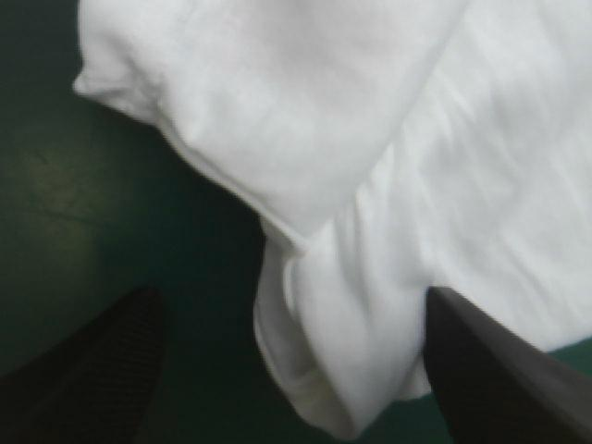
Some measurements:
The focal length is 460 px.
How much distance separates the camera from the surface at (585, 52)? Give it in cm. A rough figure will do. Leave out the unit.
11
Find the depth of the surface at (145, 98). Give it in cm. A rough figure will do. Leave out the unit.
10
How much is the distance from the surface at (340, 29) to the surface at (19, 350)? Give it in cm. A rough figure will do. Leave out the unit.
12
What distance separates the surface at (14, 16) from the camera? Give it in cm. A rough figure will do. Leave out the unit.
10
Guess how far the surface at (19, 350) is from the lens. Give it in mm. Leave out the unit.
123
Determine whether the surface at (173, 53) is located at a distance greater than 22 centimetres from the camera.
No
